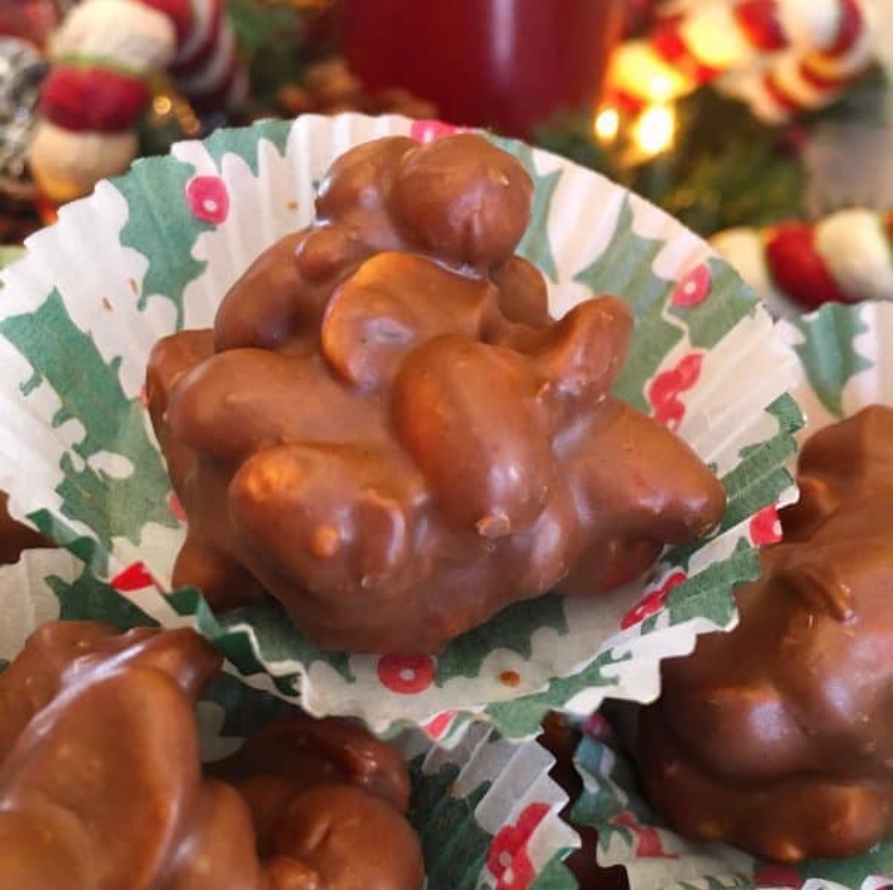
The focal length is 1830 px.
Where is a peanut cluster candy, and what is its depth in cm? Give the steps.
Pixel: (414, 416)
Edges: (165, 340), (717, 518)
Size in the image = sqrt((717 - 165)**2 + (518 - 340)**2) = 580 px
Actual size ~ 4.5 cm
Distance = focal length * actual size / size in the image = 1830 * 4.5 / 580 = 14.2 cm
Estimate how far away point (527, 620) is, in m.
0.16
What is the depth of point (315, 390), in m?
0.14
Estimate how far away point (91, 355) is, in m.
0.17
